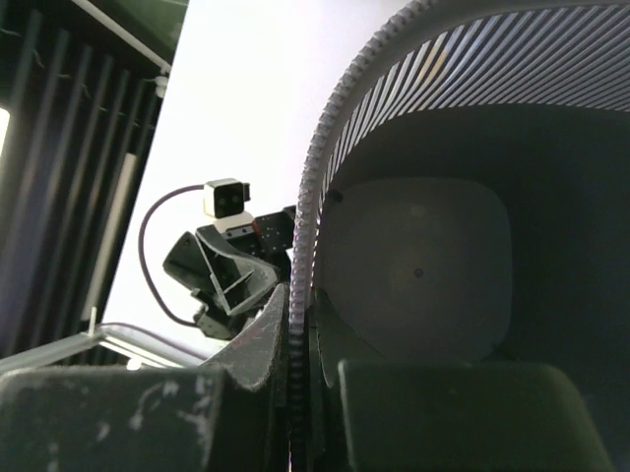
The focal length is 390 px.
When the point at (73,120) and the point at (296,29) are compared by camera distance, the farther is the point at (73,120).
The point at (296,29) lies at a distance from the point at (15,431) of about 102 cm.
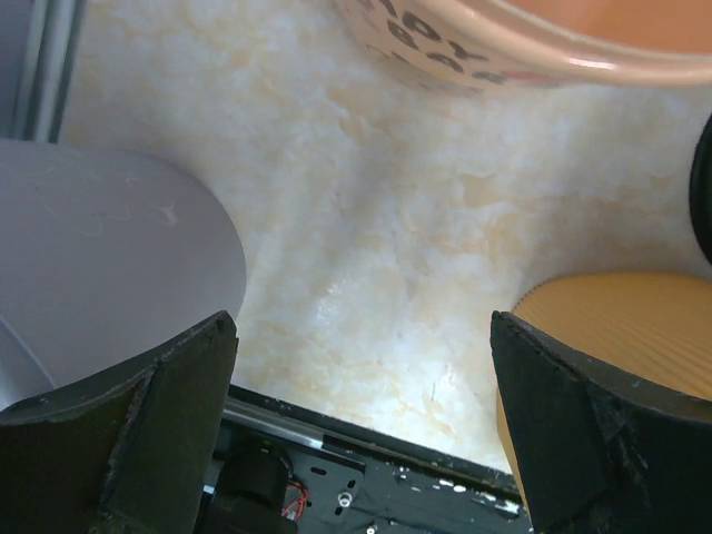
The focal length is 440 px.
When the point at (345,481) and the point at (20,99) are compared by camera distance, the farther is the point at (345,481).
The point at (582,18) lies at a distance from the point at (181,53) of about 30 cm.
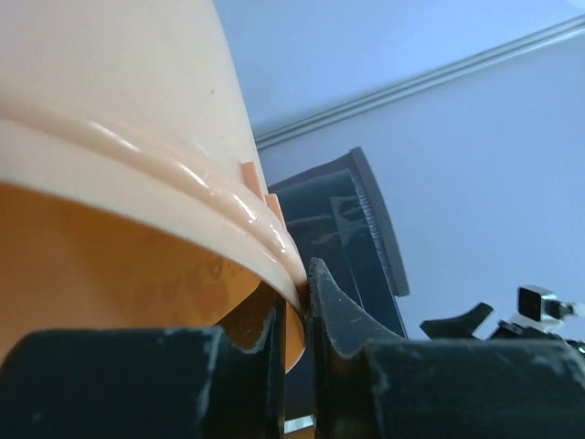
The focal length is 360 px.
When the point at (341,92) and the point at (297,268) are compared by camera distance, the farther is the point at (341,92).
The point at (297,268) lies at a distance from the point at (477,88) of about 90 cm.
